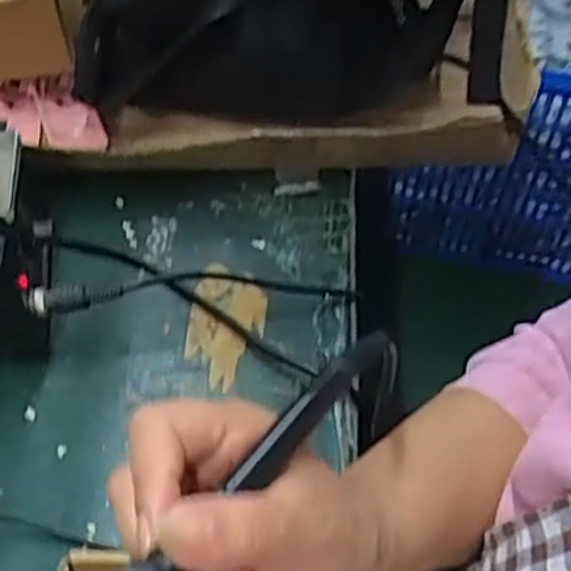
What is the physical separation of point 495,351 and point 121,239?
0.910 feet

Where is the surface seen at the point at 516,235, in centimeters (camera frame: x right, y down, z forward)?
(36.9, -7.1, 145.3)

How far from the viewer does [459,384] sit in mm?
426

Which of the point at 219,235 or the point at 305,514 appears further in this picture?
the point at 219,235

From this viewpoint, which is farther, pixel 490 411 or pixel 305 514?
pixel 490 411

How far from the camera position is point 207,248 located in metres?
0.584

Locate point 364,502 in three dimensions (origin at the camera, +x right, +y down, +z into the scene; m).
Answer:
(0.030, 0.082, 0.308)

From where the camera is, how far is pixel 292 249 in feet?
1.922

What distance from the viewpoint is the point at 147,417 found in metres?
0.267

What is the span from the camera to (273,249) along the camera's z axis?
585 millimetres

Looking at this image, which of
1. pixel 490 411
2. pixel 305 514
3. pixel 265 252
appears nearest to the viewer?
pixel 305 514

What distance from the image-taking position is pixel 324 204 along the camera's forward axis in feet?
1.994

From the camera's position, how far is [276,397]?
0.514 m

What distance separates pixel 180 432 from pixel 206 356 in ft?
0.836

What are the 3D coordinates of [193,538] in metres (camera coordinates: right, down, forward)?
(-0.027, 0.076, 0.237)

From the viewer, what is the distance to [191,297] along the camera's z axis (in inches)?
21.54

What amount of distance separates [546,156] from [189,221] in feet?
2.821

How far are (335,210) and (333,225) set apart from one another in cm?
1.3

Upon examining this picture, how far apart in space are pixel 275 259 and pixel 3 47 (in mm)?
255

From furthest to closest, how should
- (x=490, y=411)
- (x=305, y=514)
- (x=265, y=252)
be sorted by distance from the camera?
(x=265, y=252), (x=490, y=411), (x=305, y=514)

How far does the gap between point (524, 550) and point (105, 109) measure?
46.6 centimetres

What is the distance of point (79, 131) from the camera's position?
2.098 ft
